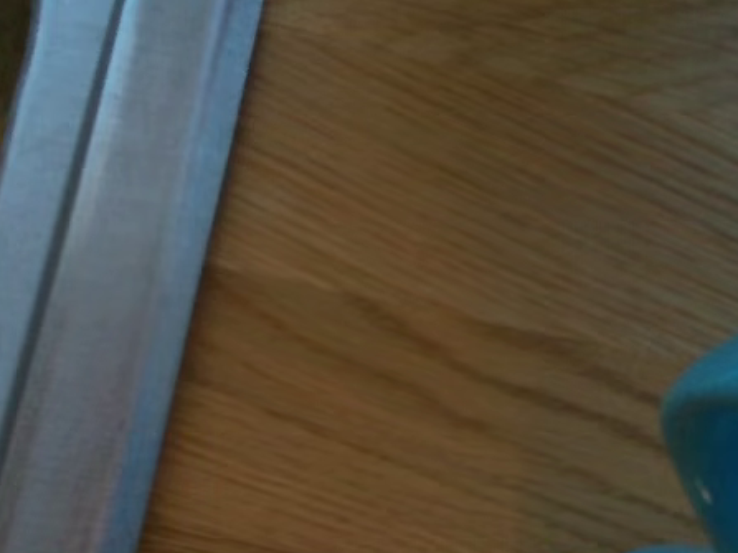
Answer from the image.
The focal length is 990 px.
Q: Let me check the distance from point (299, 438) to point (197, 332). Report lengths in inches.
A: About 1.1 in apart.
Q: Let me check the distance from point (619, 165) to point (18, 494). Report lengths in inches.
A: About 5.2 in apart.
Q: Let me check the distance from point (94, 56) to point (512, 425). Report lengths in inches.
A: About 4.3 in apart.
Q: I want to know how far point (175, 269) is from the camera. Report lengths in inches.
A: I'd say 7.4 in.
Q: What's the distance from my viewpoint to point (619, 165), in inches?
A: That's 8.0 in.
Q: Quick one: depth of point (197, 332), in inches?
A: Estimated at 7.6 in.
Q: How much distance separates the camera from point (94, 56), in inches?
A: 7.8 in from the camera.
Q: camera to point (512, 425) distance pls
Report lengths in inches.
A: About 7.5 in from the camera.
